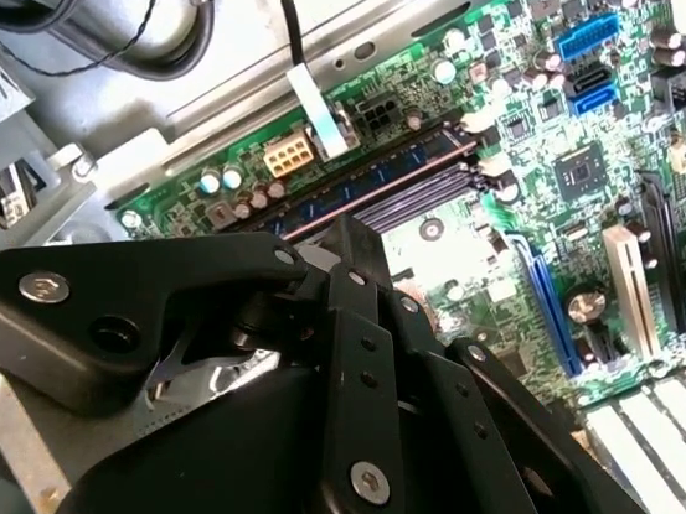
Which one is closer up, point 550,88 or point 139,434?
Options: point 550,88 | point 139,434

point 139,434

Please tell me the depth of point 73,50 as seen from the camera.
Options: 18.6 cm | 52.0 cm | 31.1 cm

18.6 cm

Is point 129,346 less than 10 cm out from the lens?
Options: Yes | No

Yes

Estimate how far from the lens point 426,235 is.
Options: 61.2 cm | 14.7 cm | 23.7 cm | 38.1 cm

23.7 cm

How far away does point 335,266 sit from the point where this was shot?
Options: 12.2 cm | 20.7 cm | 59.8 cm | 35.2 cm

12.2 cm

